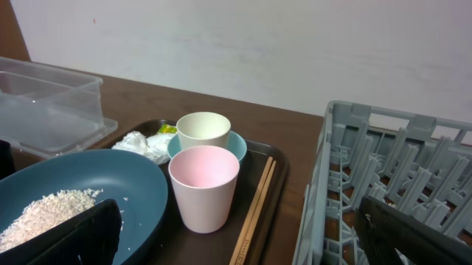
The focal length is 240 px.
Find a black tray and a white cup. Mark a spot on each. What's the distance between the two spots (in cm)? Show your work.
Black tray: pixel (181, 246), depth: about 26.6 cm
White cup: pixel (203, 127), depth: about 35.8 cm
Difference in the image plane: about 13.5 cm
Depth difference = 35.8 - 26.6 = 9.2 cm
Straight-line distance = sqrt(difference in the image plane^2 + depth difference^2) = sqrt(13.5^2 + 9.2^2) = 16.3 cm
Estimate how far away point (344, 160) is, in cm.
41.1
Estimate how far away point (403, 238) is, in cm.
7.0
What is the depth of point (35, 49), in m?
0.860
